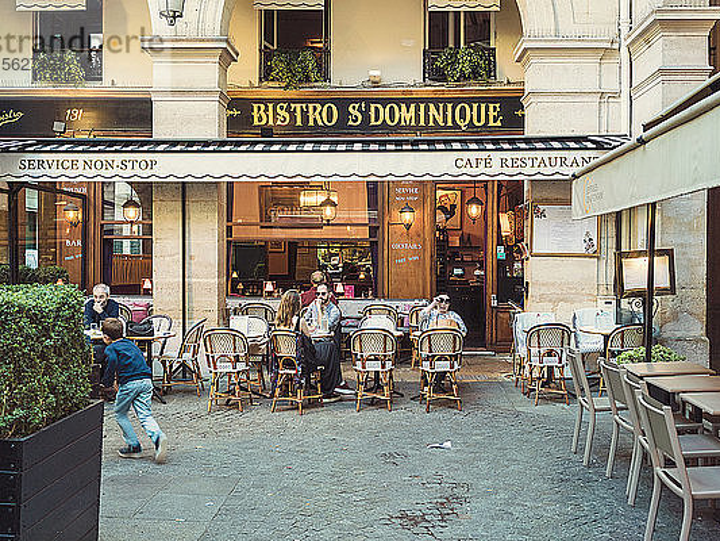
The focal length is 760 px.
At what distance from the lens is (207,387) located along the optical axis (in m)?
11.1

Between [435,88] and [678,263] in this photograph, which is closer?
[678,263]

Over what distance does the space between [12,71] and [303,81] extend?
5945 millimetres

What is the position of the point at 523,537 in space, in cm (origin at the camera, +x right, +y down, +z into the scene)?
(112, 183, 521)

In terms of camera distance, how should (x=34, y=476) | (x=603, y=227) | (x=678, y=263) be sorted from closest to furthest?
(x=34, y=476) → (x=678, y=263) → (x=603, y=227)

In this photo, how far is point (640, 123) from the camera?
10692 millimetres

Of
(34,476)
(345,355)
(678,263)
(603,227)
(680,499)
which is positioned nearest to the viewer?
(34,476)

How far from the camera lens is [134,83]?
49.6ft

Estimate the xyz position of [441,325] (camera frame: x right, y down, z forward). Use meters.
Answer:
(1.10, 0.74, 10.29)

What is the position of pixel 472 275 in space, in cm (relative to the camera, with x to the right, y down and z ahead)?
(246, 10, 1666)

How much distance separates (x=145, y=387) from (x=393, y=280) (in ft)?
26.8

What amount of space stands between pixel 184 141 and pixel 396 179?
11.5 ft

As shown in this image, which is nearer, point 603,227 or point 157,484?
point 157,484

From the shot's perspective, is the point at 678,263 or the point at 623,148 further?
the point at 678,263

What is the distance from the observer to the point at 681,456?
454 centimetres

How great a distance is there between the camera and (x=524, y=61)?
12.1 m

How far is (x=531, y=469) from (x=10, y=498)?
4501 mm

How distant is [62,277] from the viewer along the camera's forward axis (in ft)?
45.8

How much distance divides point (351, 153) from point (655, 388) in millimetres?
5792

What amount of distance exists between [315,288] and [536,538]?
6652mm

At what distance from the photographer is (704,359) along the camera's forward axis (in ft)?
31.4

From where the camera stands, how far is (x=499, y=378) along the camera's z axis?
1187 cm

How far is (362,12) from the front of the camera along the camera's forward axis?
14947 millimetres
